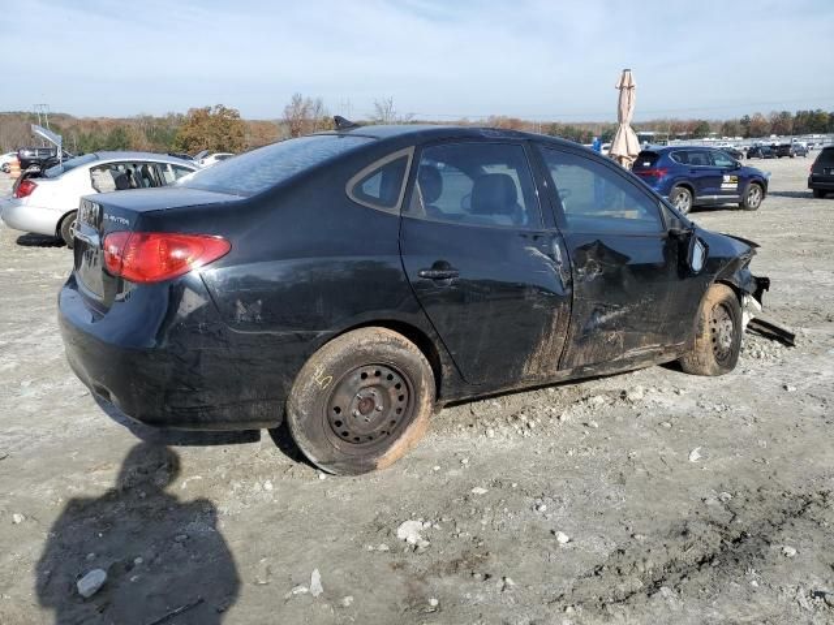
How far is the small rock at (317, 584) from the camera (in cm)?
270.9
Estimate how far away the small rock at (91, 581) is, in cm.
265.4
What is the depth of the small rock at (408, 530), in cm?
306.8
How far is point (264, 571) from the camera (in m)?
2.77
